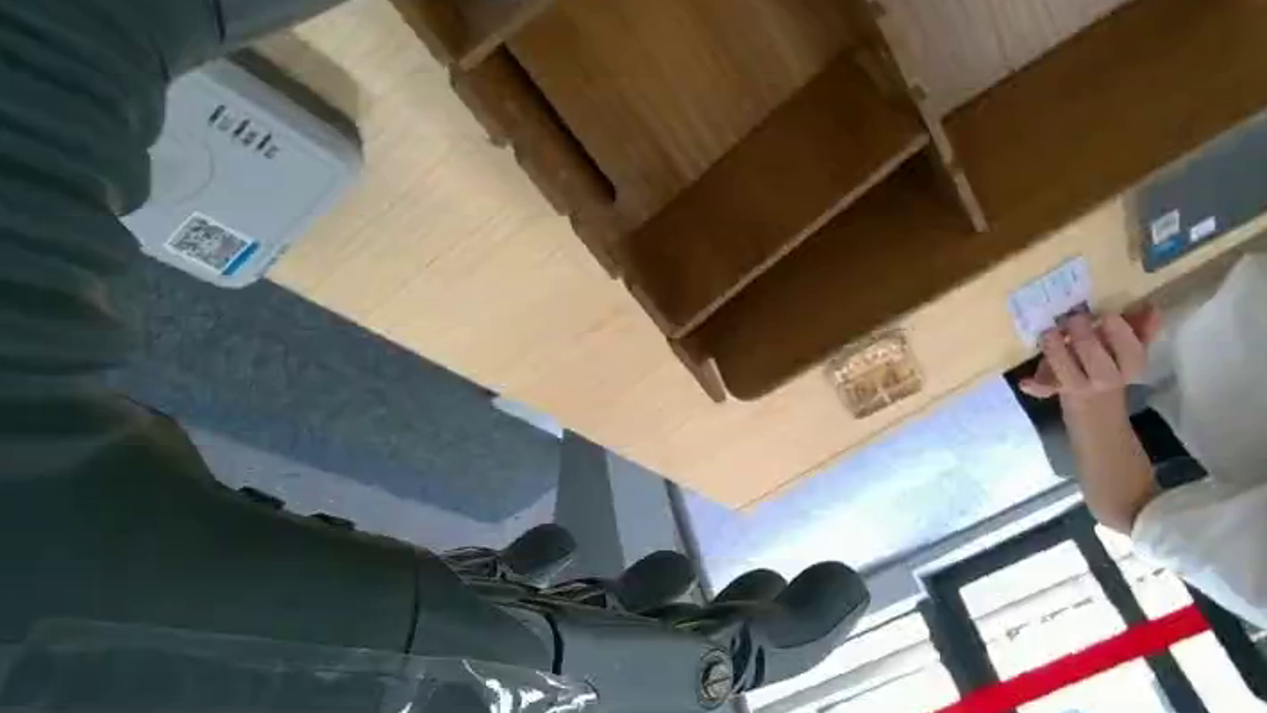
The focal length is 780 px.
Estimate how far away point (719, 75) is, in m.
0.250
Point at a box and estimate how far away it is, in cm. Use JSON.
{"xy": [796, 174], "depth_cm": 24.1}
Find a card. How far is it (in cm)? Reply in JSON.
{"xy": [1048, 297], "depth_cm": 54.2}
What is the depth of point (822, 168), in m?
0.235
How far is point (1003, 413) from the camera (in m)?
2.500
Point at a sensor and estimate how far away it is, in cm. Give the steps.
Location: (874, 370)
Opposite edges: (836, 391), (913, 354)
Apparent size = √((913 − 836)² + (391 − 354)²) = 85 px
Real size ≈ 6.0 cm
Depth = focal length × real size ÷ apparent size = 780 × 6.0 ÷ 85 = 55.1 cm
